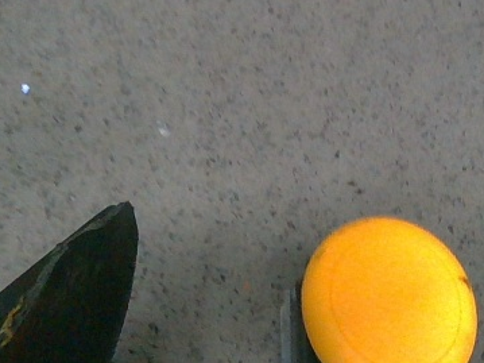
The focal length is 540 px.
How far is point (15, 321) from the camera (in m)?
0.07
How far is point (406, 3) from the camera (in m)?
0.29
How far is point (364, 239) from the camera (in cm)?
11.4
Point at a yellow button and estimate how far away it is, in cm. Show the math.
Location: (388, 309)
Endpoints: (309, 338), (470, 284)
Apparent span = √((470 − 309)² + (338 − 284)²) = 170 px
Real span ≈ 3.5 cm
Depth = focal length × real span ÷ apparent span = 540 × 3.5 ÷ 170 = 11.1 cm
